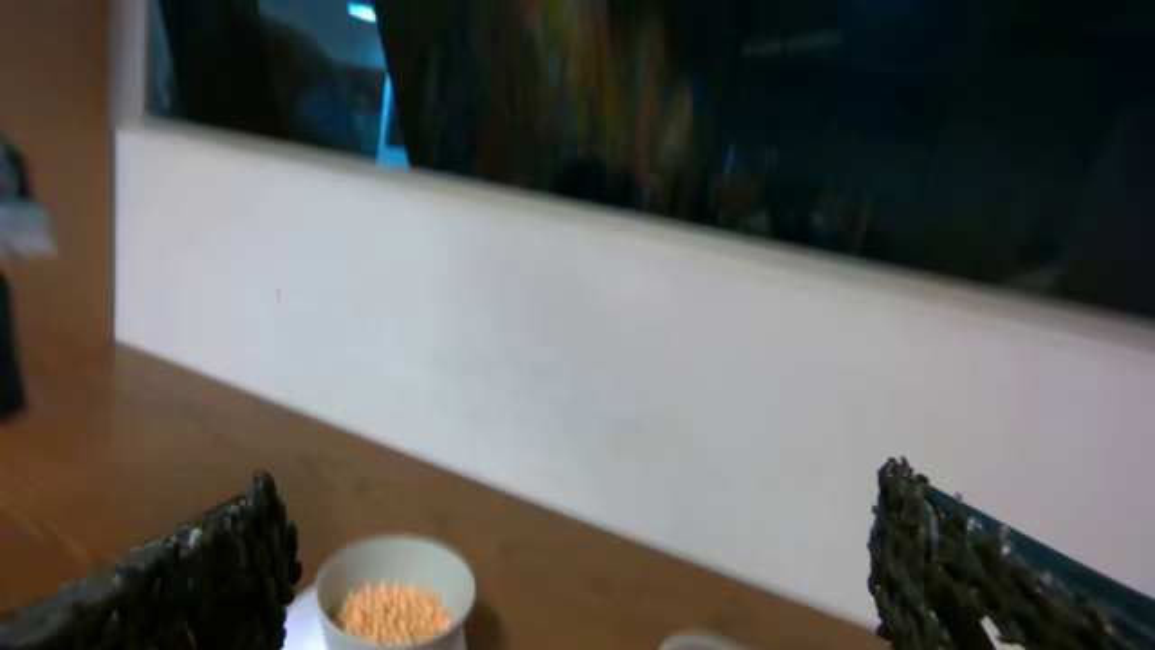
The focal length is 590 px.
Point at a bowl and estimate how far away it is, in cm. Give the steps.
Pixel: (415, 560)
Opposite edges: (316, 592), (475, 592)
Size in the image = 475 − 316 = 159 px
Physical size ≈ 12.3 cm
Distance from the camera = focal length × physical size / size in the image = 590 × 12.3 / 159 = 45.6 cm
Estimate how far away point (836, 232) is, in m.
0.645
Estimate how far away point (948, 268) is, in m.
0.612
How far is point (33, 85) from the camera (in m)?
0.827
